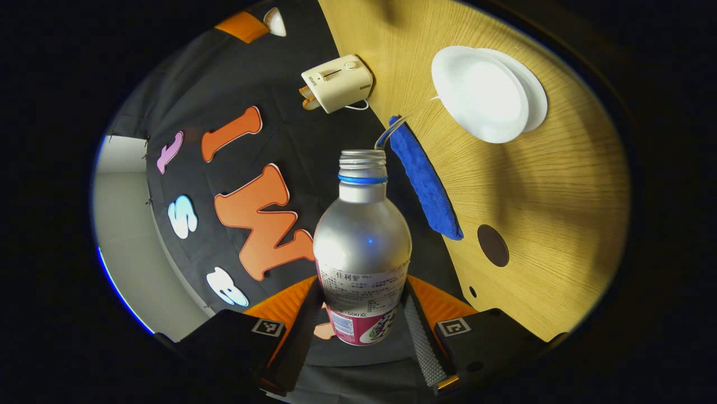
Estimate how far from the lens the spot at pixel 383,180 is. (in inches) Leave out the unit.
3.8
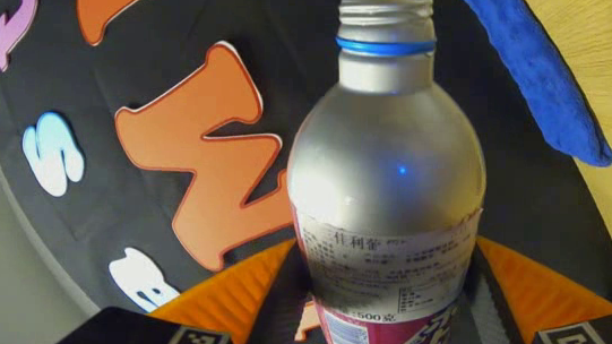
Estimate how far from the lens the spot at pixel 553,39 is. (in inches) Leave out the unit.
11.3
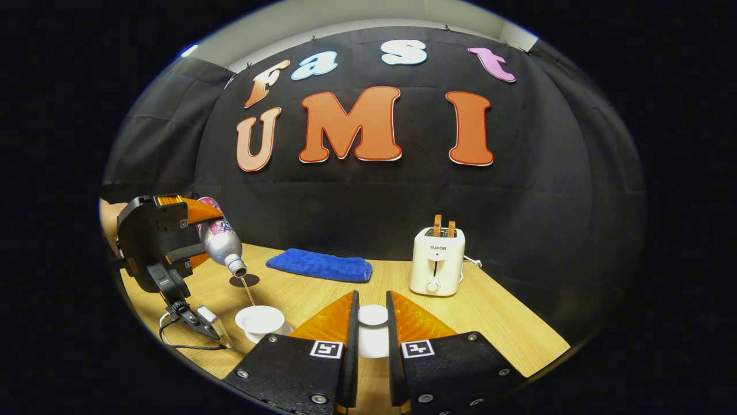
Estimate how far from the lens the spot at pixel 390,89 is. (in inches) Leave out the unit.
20.8
